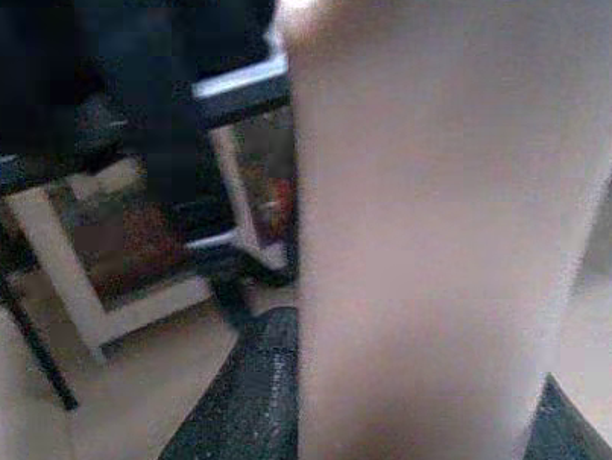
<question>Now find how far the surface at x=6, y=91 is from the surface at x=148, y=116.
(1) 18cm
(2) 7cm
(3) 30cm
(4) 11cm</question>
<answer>(2)</answer>
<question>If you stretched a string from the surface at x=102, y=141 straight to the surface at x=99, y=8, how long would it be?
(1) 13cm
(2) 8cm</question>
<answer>(2)</answer>
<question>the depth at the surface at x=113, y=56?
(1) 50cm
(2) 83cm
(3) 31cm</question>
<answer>(3)</answer>
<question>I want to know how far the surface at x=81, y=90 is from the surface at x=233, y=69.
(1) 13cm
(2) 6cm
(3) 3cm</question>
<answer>(1)</answer>
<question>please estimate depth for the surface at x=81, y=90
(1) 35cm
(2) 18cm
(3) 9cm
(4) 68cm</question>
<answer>(1)</answer>
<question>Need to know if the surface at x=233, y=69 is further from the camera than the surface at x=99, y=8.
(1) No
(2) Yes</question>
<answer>(2)</answer>
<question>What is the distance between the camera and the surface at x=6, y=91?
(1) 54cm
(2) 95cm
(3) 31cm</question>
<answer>(3)</answer>
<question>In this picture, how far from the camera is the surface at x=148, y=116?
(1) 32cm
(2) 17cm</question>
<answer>(1)</answer>
